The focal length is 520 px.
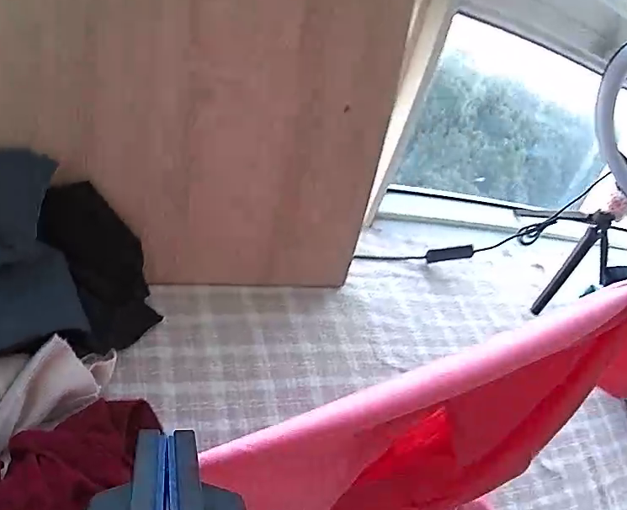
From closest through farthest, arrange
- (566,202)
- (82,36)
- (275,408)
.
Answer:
1. (82,36)
2. (275,408)
3. (566,202)

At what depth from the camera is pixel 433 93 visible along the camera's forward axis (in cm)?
67.7

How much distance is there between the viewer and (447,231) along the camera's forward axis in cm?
79.1

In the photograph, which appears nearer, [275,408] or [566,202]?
[275,408]

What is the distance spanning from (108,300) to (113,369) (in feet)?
0.236

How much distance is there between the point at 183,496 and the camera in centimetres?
9.1

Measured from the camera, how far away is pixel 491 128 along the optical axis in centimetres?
74.5

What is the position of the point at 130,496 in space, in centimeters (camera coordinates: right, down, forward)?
(-3.5, 4.8, 9.1)

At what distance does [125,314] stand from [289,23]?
32.0cm

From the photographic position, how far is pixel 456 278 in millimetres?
716

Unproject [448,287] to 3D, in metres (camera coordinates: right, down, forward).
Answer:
(0.186, 0.040, 0.697)

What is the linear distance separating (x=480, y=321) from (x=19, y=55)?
2.013 feet

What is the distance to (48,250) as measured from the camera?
1.411ft

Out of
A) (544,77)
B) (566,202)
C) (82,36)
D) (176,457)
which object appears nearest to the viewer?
(176,457)

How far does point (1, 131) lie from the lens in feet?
1.366

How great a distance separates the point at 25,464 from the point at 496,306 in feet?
2.010

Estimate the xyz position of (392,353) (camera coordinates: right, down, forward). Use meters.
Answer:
(0.092, 0.108, 0.581)

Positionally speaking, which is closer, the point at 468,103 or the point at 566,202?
the point at 468,103

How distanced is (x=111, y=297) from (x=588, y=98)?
760 millimetres

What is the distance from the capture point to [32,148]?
17.16 inches

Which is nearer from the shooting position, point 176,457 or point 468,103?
point 176,457

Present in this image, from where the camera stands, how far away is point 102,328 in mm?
450

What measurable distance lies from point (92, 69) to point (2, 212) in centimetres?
15.2
